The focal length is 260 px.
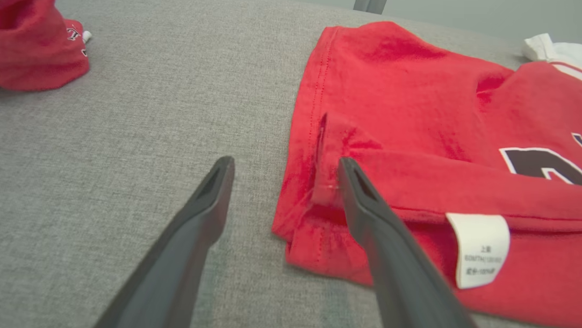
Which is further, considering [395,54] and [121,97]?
[395,54]

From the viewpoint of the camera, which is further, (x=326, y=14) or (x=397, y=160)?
(x=326, y=14)

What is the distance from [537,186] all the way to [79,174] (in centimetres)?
23.7

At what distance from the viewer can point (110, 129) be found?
0.476ft

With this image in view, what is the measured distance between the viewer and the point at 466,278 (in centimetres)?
11.1

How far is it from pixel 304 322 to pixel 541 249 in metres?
0.123

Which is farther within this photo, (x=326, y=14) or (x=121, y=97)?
(x=326, y=14)

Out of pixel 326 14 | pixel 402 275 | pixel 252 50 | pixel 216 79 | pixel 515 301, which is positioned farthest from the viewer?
pixel 326 14

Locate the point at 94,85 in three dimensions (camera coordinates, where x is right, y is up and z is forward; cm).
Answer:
(-13.2, 5.3, 16.4)

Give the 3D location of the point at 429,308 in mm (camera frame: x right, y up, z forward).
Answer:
(30, -32, 59)

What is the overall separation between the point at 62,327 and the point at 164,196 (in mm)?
63

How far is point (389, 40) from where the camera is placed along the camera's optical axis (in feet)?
0.694

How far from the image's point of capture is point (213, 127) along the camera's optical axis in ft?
0.511

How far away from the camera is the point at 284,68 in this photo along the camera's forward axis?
0.201m

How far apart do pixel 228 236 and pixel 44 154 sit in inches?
4.37

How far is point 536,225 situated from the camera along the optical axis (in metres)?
0.128

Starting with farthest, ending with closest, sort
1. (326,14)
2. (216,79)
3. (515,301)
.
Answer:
(326,14) → (216,79) → (515,301)

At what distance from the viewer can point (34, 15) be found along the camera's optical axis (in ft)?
0.414

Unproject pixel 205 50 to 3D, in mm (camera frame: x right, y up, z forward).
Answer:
(-69, 92, 204)

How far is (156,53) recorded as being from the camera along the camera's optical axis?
19.4cm

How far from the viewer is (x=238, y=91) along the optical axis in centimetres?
17.8

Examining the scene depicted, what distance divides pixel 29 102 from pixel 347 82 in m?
0.211

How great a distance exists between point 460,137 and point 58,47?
0.846 ft
